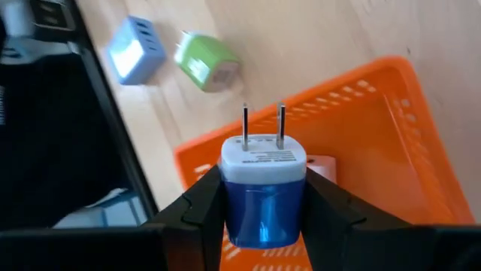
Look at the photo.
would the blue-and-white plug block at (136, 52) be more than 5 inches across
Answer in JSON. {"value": false}
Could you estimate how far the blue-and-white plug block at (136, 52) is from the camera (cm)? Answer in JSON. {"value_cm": 23.2}
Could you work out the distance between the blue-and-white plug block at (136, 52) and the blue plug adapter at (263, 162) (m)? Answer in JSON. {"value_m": 0.205}
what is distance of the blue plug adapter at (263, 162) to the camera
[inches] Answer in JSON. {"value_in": 3.2}
